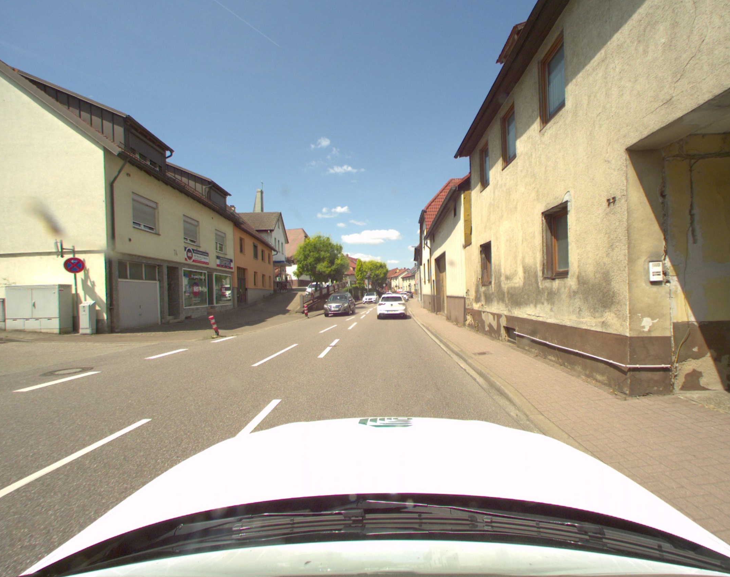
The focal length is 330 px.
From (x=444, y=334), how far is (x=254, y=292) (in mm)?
24270

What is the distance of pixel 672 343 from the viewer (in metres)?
3.95

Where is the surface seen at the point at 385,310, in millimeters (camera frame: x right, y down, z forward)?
(1216, 1198, 18295)

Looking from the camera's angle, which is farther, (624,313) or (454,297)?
(454,297)

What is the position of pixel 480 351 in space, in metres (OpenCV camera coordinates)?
(2.65, 1.42, 7.38)

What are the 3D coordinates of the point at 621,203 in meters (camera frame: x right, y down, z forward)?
(3.24, -1.06, 4.01)

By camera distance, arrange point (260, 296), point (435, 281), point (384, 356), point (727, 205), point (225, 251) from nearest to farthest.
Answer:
point (727, 205), point (384, 356), point (435, 281), point (225, 251), point (260, 296)

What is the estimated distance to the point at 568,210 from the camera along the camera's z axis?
5170 millimetres

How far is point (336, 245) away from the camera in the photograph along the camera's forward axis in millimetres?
34413

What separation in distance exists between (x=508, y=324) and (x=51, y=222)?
16.5 metres

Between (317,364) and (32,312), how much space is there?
1222cm

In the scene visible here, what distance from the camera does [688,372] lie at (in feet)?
12.9

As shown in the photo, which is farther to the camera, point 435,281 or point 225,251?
point 225,251

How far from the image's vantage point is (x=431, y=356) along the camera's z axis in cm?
767

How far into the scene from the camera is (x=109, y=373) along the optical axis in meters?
7.29

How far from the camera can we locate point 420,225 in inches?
1104

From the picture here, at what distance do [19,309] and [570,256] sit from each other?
57.6ft

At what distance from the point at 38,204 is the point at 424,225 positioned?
72.2 feet

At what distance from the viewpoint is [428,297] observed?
81.2ft

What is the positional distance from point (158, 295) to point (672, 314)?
18997 millimetres

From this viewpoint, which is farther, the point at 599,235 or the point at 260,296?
the point at 260,296

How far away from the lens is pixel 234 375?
649 cm

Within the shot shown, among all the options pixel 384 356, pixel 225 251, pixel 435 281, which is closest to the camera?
pixel 384 356
